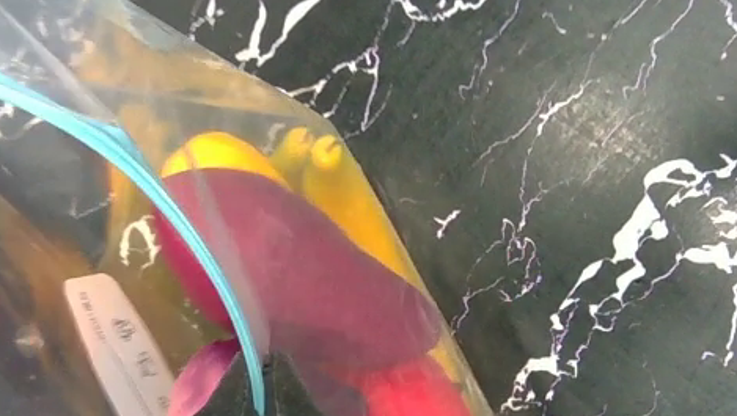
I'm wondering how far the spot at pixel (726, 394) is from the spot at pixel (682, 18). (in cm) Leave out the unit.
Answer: 16.4
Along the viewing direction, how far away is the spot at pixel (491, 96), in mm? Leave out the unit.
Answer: 339
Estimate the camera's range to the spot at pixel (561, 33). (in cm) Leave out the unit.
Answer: 33.3
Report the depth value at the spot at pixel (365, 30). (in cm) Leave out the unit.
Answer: 35.4
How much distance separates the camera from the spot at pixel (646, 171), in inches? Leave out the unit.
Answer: 12.7
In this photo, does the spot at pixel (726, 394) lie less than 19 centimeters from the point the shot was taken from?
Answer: No
